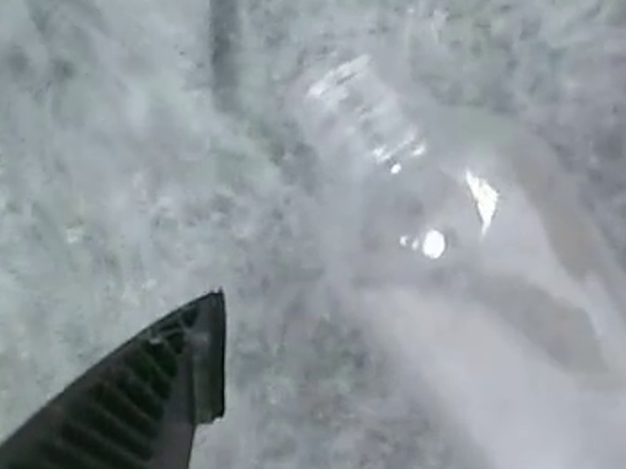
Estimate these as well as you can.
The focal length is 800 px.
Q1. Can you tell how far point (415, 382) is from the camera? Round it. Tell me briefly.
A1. Somewhere near 0.17 metres.

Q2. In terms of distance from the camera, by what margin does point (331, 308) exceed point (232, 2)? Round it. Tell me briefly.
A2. Roughly 0.03 metres.

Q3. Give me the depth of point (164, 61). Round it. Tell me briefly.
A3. Maybe 0.14 metres.

